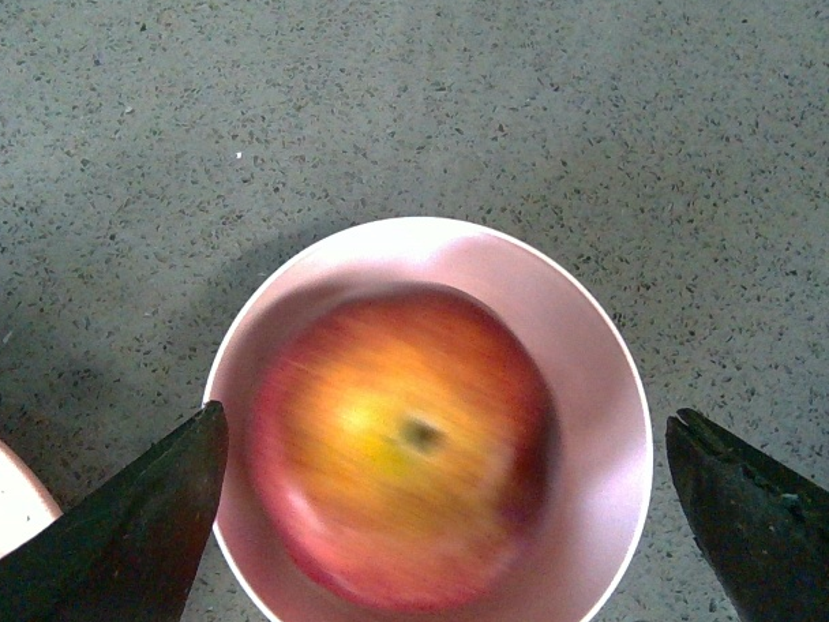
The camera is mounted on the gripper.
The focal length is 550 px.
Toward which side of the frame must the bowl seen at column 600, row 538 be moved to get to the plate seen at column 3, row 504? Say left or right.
Left.

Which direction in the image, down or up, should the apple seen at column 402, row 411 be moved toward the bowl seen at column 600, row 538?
Down.

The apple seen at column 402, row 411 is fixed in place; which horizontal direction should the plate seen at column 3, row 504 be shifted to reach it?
Right.

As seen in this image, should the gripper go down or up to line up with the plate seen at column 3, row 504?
Down.

